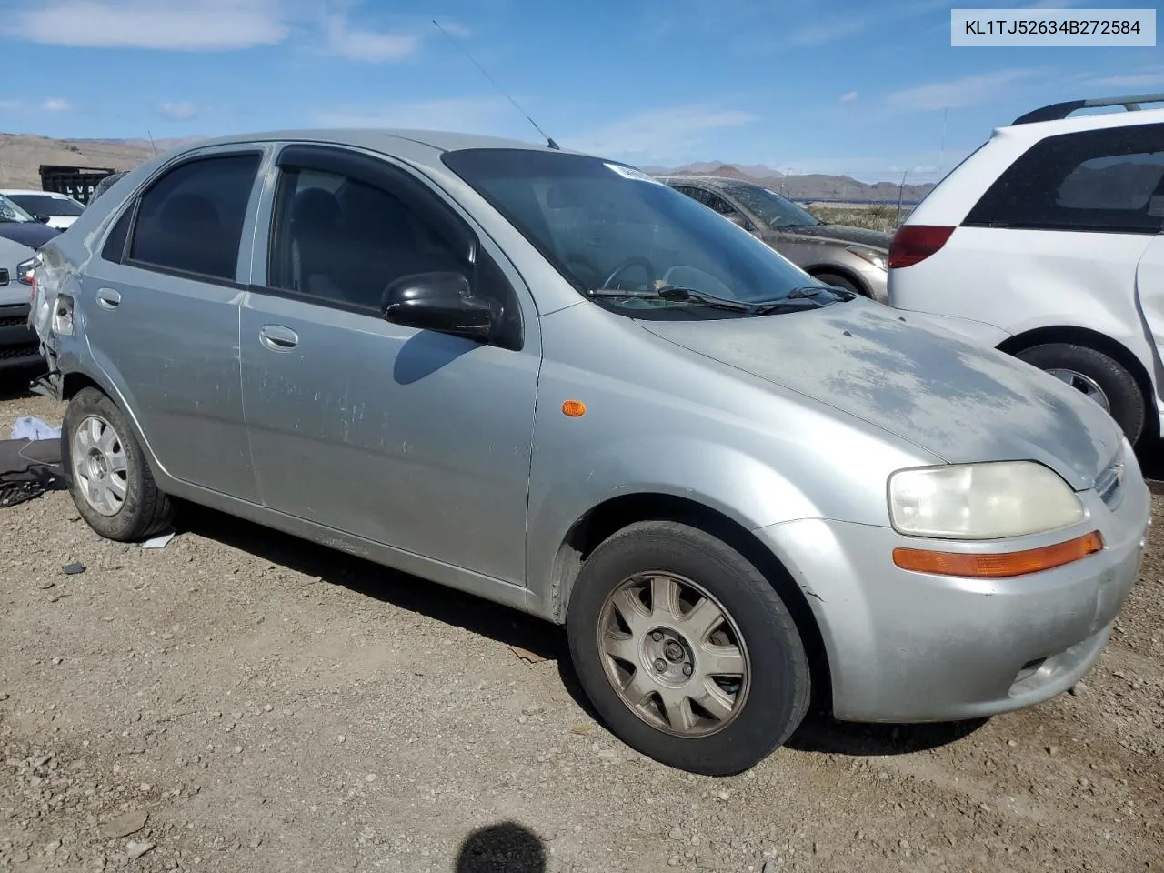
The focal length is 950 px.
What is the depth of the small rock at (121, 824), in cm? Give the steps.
Opposite edges: (101, 833), (148, 814)
Physical span ≈ 13.3 cm
Apparent span = √((148 - 101)² + (833 - 814)²) = 51 px
Depth = focal length · physical span / apparent span = 950 · 13.3 / 51 = 247.7 cm
